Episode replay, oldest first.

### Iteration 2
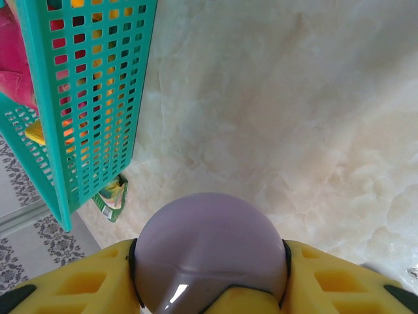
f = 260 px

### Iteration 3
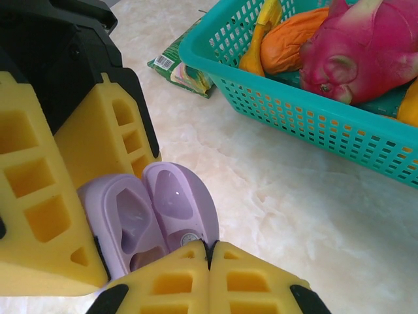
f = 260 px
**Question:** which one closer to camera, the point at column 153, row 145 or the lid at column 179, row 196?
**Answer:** I'd say the lid at column 179, row 196.

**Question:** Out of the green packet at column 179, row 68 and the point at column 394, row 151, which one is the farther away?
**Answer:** My answer is the green packet at column 179, row 68.

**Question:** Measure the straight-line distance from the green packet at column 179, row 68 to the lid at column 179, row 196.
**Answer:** Best guess: 32.4 centimeters.

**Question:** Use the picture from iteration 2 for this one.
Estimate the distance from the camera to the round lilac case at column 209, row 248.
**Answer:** Its depth is about 7.8 centimeters.

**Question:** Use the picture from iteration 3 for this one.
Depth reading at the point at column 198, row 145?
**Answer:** The camera is 32.5 centimeters from the point at column 198, row 145.

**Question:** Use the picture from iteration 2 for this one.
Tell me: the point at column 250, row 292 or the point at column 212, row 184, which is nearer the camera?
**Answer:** That's the point at column 250, row 292.

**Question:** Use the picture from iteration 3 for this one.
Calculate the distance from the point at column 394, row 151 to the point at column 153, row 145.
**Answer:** That's roughly 18.7 centimeters.

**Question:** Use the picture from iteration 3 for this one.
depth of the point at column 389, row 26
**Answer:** Depth: 21.8 centimeters.

